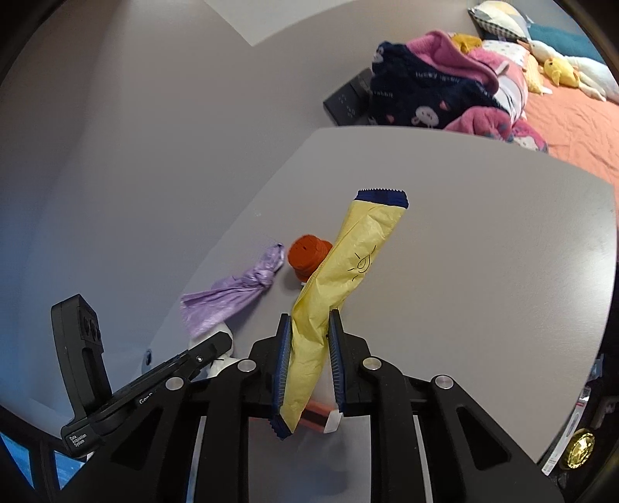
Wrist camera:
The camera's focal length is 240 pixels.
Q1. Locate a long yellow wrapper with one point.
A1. (341,283)

